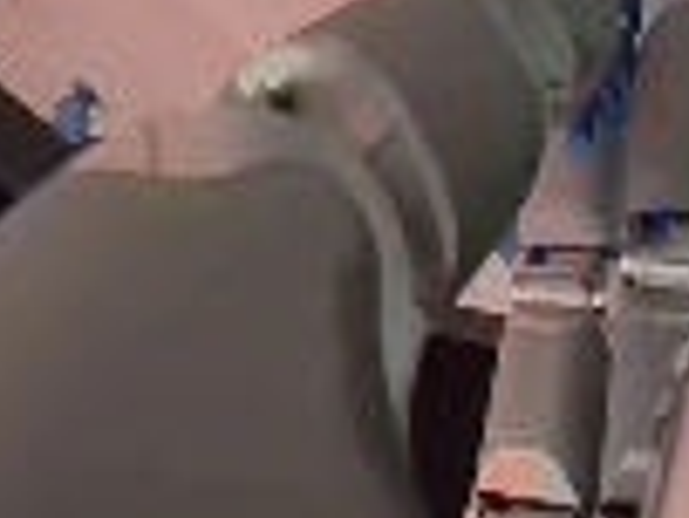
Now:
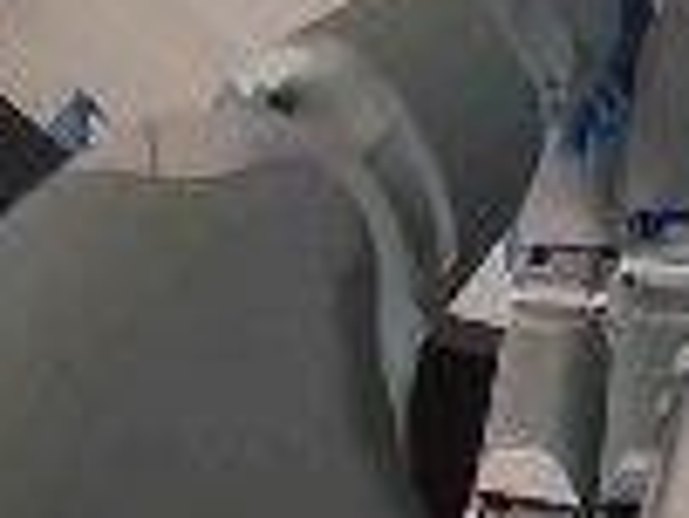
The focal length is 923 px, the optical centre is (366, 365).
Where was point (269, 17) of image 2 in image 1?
[268, 12]
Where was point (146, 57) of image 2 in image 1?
[146, 48]
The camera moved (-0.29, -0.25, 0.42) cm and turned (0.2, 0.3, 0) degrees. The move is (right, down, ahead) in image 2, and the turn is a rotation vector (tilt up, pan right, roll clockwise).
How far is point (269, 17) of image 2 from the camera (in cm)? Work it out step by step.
Same point in image 1: (268, 12)
Lens distortion: too large to triangulate
Depth by eye: about 20.8 cm
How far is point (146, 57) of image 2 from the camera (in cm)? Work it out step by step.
Same point in image 1: (146, 48)
Lens distortion: too large to triangulate
Depth by eye: about 23.7 cm
